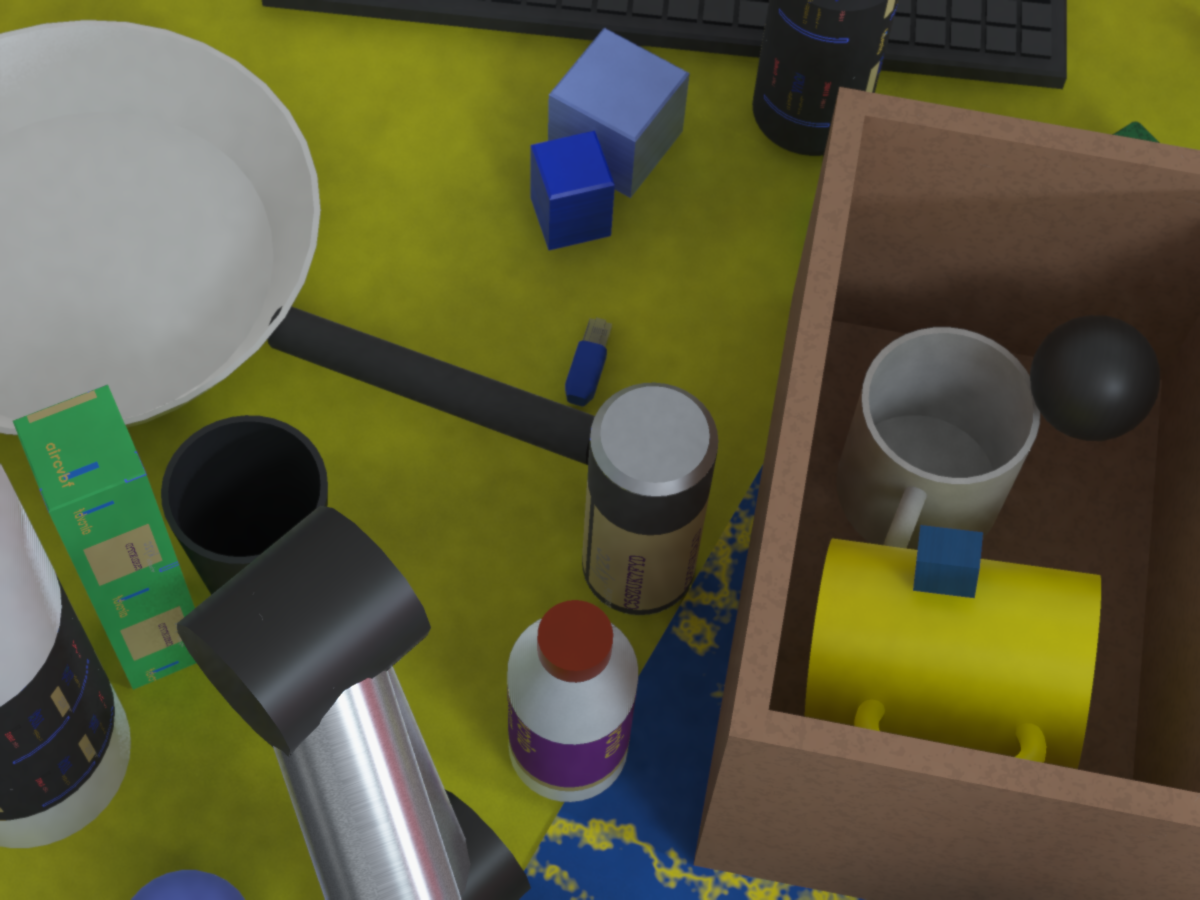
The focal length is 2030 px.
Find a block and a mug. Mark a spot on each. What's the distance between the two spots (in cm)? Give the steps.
Block: at (571, 190), depth ≈ 99.5 cm
Mug: at (956, 654), depth ≈ 81.9 cm
Gap across the image ≈ 26.2 cm
Depth gap = 99.5 − 81.9 = 17.6 cm
Straight-line distance = √(gap across the image² + depth gap²) = √(26.2² + 17.6²) = 31.6 cm
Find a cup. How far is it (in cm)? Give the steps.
Position in the image: (240, 492)
Edge pixels: (175, 534), (304, 436)
Apparent span = √((304 − 175)² + (534 − 436)²) = 162 px
Physical span ≈ 6.7 cm
Distance from the camera = focal length × physical span ÷ apparent span = 2030 × 6.7 ÷ 162 = 84.0 cm
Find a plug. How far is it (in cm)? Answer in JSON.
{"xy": [588, 363], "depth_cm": 99.0}
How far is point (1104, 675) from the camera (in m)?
0.935
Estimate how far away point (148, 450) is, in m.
0.976
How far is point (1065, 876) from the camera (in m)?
0.807
